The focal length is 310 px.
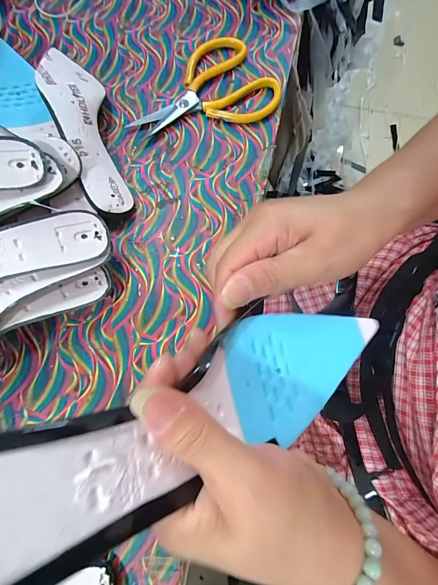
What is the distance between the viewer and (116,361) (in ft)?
1.034

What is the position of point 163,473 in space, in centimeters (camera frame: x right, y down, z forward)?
(-2.4, 7.9, 13.3)

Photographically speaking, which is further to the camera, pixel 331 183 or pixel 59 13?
pixel 331 183

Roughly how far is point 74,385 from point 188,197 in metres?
0.239

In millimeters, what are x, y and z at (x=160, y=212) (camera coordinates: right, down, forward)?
(-68, -93, 357)

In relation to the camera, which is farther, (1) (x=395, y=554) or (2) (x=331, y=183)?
(2) (x=331, y=183)

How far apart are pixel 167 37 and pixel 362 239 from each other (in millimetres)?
423

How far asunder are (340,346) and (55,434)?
0.169m

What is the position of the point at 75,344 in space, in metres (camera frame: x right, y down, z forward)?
(-0.150, 0.054, 0.321)

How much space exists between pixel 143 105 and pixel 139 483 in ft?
1.387

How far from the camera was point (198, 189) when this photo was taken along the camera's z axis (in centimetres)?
36.2

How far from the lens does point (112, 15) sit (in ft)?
1.416

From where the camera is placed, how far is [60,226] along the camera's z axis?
0.944ft

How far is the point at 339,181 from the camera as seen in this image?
44.17 inches

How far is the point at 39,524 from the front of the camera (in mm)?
103

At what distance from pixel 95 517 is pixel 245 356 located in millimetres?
105

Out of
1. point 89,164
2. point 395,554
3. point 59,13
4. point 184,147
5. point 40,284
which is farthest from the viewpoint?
point 59,13

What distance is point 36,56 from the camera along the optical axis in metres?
0.413

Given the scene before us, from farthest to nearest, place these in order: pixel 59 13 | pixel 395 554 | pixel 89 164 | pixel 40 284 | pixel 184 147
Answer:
pixel 59 13
pixel 184 147
pixel 89 164
pixel 40 284
pixel 395 554

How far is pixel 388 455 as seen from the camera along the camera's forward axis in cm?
30.9

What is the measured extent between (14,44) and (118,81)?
16.6 cm

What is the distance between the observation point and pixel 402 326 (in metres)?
0.301

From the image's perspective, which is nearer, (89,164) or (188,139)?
(89,164)
